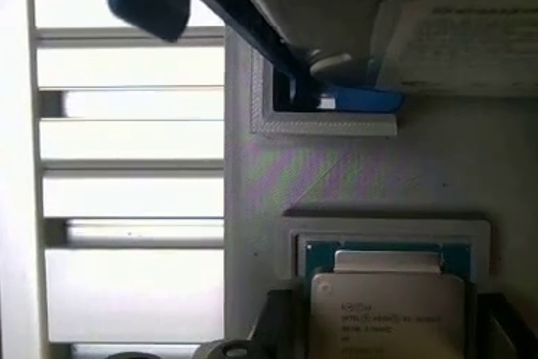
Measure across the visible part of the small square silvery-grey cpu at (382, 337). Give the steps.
Physical span ≈ 4.1 cm
Edge pixels: (309, 336), (463, 339)
Span in the image = √((463 − 309)² + (339 − 336)²) = 154 px
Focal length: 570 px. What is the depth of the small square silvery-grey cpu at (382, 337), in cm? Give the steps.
Depth = focal length × physical span / span in the image = 570 × 4.1 / 154 = 15.2 cm
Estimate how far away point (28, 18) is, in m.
0.172
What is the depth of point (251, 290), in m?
0.166
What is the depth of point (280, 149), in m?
0.164
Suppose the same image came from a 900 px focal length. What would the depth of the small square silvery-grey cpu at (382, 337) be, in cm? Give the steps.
Depth = focal length × physical span / span in the image = 900 × 4.1 / 154 = 24.0 cm
